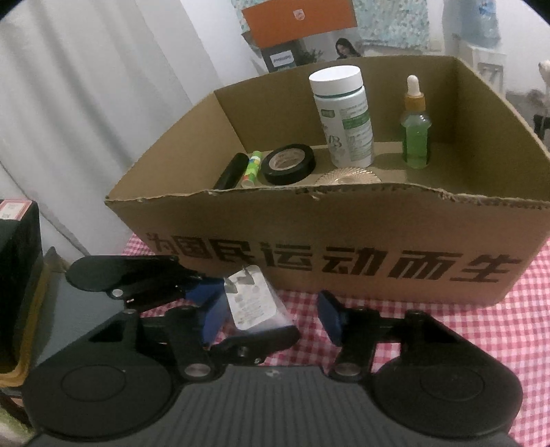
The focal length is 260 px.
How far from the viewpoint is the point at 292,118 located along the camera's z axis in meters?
0.306

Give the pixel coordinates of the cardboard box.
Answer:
(343, 240)

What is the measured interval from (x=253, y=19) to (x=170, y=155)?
3.176ft

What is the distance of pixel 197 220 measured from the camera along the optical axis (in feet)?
0.512

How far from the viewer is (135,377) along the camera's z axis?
1.89 inches

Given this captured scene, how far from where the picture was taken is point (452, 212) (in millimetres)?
86

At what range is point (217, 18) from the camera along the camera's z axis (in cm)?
110.9

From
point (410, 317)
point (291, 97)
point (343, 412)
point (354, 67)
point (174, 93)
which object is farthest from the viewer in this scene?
point (174, 93)

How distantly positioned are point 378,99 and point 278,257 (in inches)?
8.71

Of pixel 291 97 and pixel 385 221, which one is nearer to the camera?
pixel 385 221

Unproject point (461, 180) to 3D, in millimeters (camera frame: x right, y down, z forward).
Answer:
(192, -56, 208)

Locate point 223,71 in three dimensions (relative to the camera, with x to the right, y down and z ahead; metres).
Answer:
(-0.283, -0.931, 1.236)

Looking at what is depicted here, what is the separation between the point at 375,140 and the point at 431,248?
226 millimetres

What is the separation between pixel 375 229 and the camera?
110mm

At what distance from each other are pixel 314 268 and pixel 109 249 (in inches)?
47.43

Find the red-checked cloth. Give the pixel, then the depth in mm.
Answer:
(481,329), 126 mm

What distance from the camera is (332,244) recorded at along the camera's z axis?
0.131 m

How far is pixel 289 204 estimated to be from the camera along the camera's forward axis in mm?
116

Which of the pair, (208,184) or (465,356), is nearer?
(465,356)
